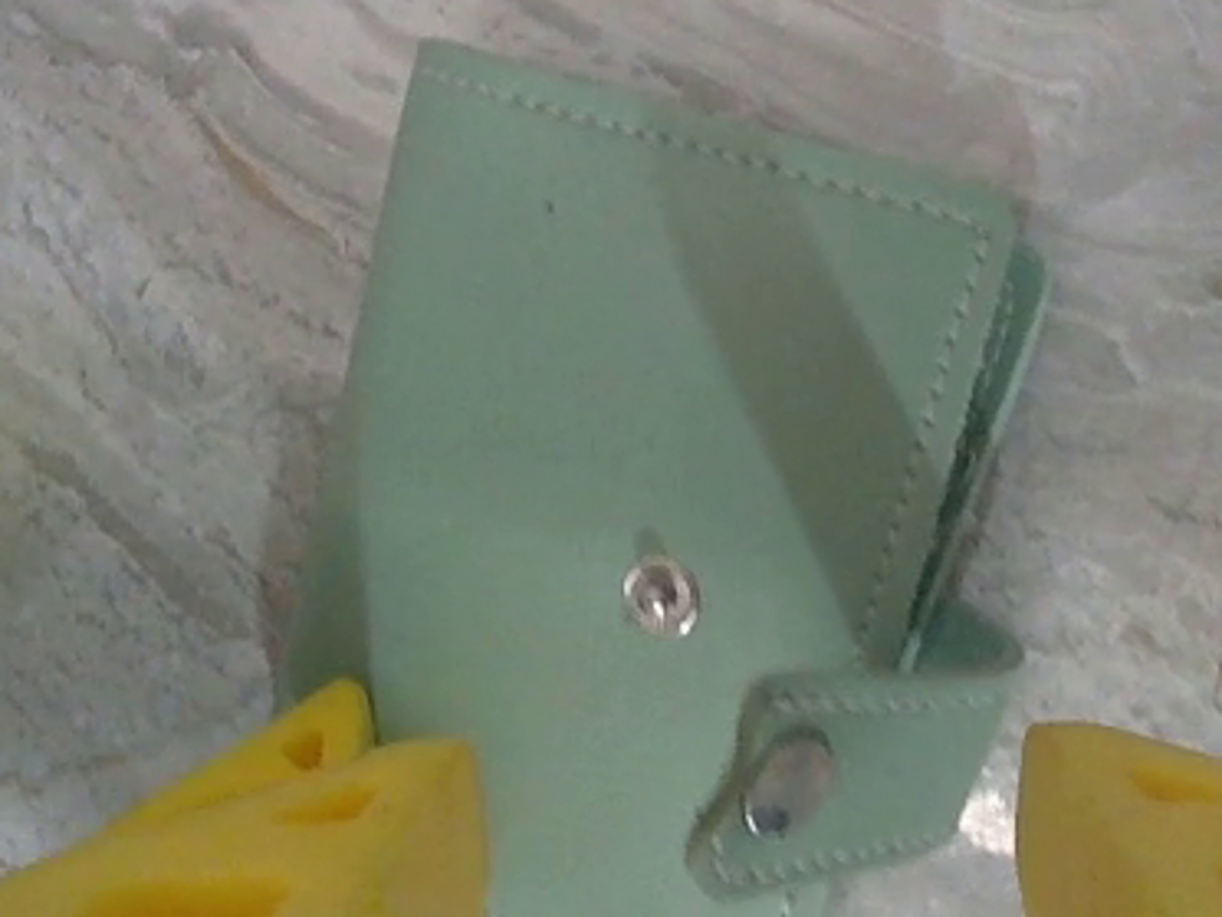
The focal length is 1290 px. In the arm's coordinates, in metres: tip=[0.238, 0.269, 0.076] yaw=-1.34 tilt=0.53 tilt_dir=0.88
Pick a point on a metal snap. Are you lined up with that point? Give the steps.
Metal snap: at (793, 780)
Spot straight below the gripper: (855, 670)
Gap right in the picture ≈ -0.004 m
Gap up in the picture ≈ -0.009 m
Picture right, in the arm's axes = (cos(yaw), sin(yaw)) = (cos(-1.34), sin(-1.34)) = (0.229, -0.973)
Picture up, in the arm's axes = (-sin(yaw), cos(yaw)) = (0.973, 0.229)
Move = gap right × picture right + gap up × picture up = -0.004 × (0.229, -0.973) + (-0.009) × (0.973, 0.229) = (-0.010, 0.002) m
Goal = tip + move = (0.238, 0.269) + (-0.010, 0.002) = (0.228, 0.271) m
Distance to move = √((-0.010)² + 0.002²) = 0.010 m
Lined up (within 0.02 m)? 0.010 < 0.02, so yes
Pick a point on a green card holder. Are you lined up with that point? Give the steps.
Green card holder: at (684, 373)
Spot straight below the gripper: (855, 670)
Gap right in the picture ≈ -0.021 m
Gap up in the picture ≈ 0.028 m
Picture right, in the arm's axes = (cos(yaw), sin(yaw)) = (cos(-1.34), sin(-1.34)) = (0.229, -0.973)
Picture up, in the arm's axes = (-sin(yaw), cos(yaw)) = (0.973, 0.229)
Move = gap right × picture right + gap up × picture up = -0.021 × (0.229, -0.973) + 0.028 × (0.973, 0.229) = (0.022, 0.027) m
Goal = tip + move = (0.238, 0.269) + (0.022, 0.027) = (0.260, 0.296) m
Distance to move = √(0.022² + 0.027²) = 0.035 m
Lined up (within 0.02 m)? 0.035 ≥ 0.02, so no
